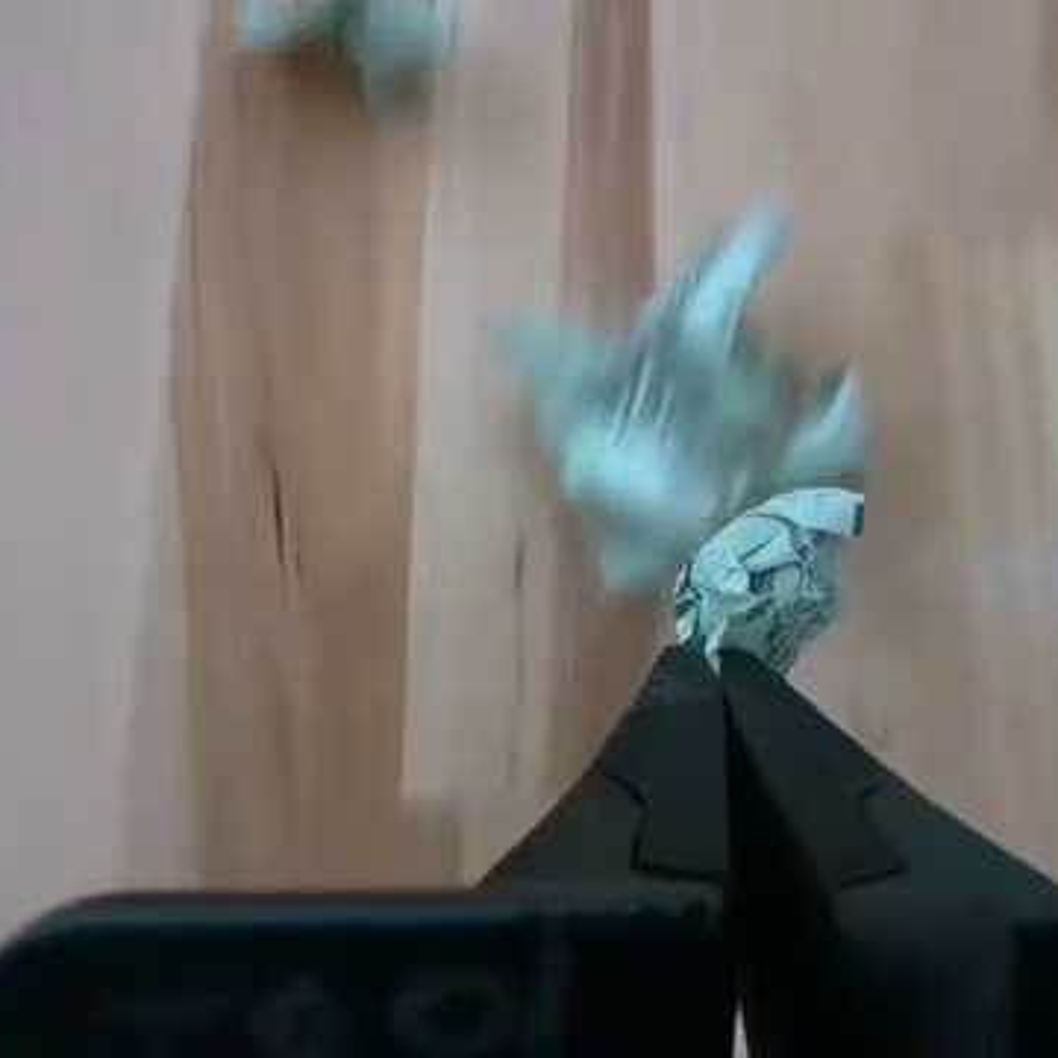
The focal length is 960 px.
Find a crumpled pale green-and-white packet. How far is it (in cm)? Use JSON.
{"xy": [762, 574], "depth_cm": 12.5}
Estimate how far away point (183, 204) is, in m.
0.173
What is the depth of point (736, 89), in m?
0.195
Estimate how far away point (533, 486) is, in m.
0.171
